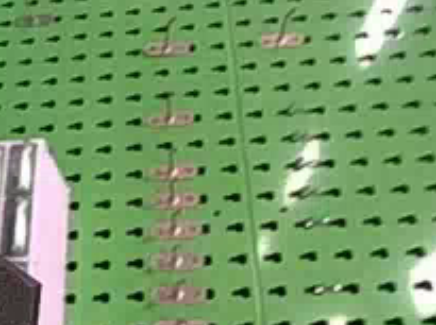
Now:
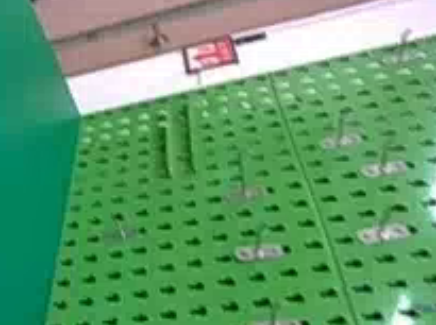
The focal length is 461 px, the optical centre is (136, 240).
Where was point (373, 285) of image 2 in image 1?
[261, 87]
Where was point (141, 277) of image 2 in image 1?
[52, 64]
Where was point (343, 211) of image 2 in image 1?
[250, 16]
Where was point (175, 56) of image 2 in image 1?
out of view
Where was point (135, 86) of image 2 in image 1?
out of view
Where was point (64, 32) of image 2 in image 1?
out of view
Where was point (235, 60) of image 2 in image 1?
out of view
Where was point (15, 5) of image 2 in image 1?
out of view
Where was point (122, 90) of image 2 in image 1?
out of view
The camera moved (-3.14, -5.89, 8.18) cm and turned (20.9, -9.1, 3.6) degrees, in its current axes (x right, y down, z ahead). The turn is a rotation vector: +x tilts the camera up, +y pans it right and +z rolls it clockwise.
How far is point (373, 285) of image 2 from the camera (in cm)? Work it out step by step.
In image 1: (261, 87)
Lens distortion: small
Corrected for the turn = (261, 87) rotated by (-20.9, 9.1, -3.6) degrees = (330, 247)
Shift in x = 330 − 373 = -43 px
Pixels from centre = 330 − 136 = 194 px
Depth = (focal length × move right − pixels from centre × move ahead) ÷ shift = (461 × (-3.14) − 194 × 8.18) ÷ (-43) = (-1447.54 − 1586.92) ÷ (-43) = -3034.46 ÷ (-43) = 70.6 cm
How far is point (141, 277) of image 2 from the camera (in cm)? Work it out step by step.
In image 1: (52, 64)
Lens distortion: small
Corrected for the turn = (52, 64) rotated by (-20.9, 9.1, -3.6) degrees = (125, 244)
Shift in y = 244 − 277 = -33 px
Pixels from centre = 244 − 240 = 4 px
Depth = (focal length × move down − pixels from centre × move ahead) ÷ shift = (461 × (-5.89) − 4 × 8.18) ÷ (-33) = (-2715.29 − 32.72) ÷ (-33) = -2748.01 ÷ (-33) = 83.3 cm
